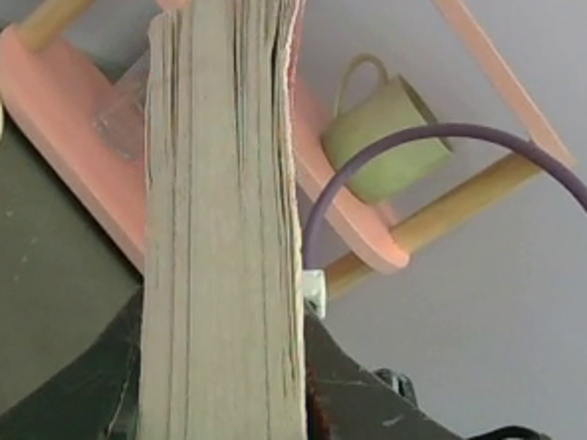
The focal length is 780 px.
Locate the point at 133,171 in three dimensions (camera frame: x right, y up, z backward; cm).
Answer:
(-15.8, 4.8, -75.3)

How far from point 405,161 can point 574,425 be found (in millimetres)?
309

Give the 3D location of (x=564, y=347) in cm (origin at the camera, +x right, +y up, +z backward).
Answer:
(25.8, -12.3, -77.2)

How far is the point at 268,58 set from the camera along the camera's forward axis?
12.3 centimetres

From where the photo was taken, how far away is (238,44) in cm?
12.6

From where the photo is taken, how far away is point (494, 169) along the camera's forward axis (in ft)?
2.304

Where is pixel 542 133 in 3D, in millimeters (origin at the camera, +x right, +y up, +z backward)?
(186, 65, -603)

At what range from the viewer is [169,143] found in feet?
0.392

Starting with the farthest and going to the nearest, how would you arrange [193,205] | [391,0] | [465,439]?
[391,0], [193,205], [465,439]

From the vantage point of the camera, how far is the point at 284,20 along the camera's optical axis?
0.127 metres

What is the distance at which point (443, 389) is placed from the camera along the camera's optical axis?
81.4 centimetres

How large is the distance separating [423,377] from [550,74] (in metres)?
0.334

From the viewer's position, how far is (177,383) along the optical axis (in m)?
0.097

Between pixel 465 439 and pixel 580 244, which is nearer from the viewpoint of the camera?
pixel 465 439

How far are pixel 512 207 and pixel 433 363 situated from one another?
0.587 feet

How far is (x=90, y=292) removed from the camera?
2.068ft

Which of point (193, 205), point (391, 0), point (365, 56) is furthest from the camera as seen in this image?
point (391, 0)

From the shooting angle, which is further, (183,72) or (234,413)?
(183,72)

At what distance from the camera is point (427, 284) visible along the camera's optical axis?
0.825 metres

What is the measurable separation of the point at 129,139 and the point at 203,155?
0.654m

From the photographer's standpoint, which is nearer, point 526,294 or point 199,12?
point 199,12

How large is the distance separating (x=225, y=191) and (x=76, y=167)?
591 millimetres

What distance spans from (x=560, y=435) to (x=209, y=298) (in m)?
0.743
